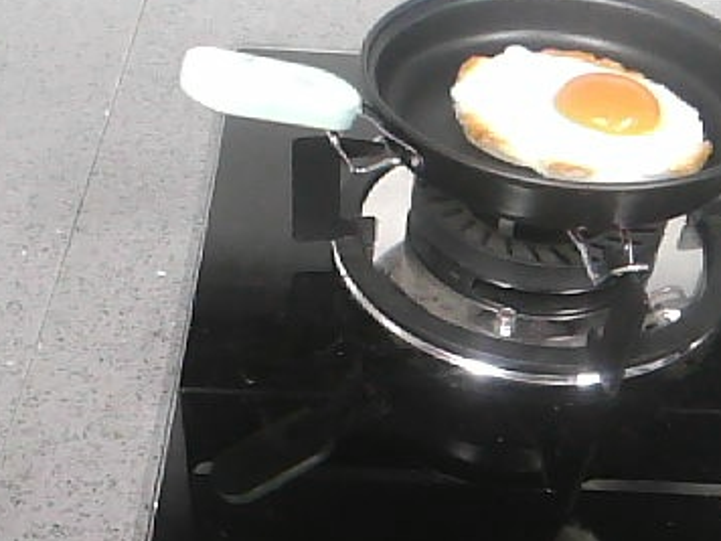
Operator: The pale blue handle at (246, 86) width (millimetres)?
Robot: 20 millimetres
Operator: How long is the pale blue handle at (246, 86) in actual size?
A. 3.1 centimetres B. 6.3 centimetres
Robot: B
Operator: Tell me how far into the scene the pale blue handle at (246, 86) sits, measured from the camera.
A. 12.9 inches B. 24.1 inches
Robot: A
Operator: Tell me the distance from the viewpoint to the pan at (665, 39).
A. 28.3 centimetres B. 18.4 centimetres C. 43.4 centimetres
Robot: C
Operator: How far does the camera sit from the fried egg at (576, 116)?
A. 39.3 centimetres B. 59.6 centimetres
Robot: A
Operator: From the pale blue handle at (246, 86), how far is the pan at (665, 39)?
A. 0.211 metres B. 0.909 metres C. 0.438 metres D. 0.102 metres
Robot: A
